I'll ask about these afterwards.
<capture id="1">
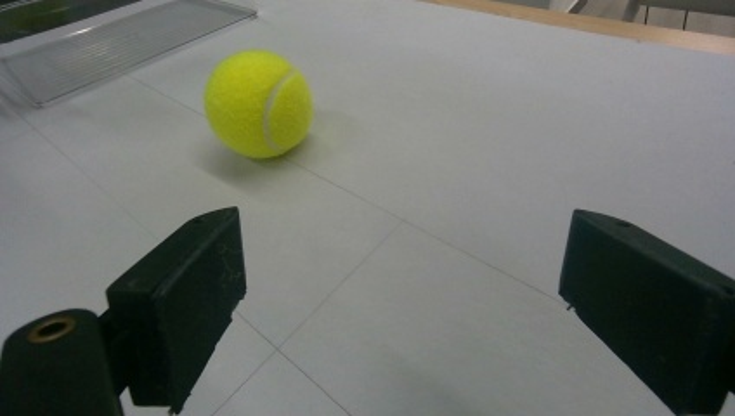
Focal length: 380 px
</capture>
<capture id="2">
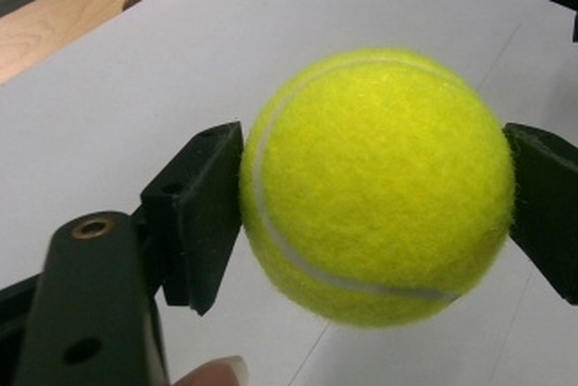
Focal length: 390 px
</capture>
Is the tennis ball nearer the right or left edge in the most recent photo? right
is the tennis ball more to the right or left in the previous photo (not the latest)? left
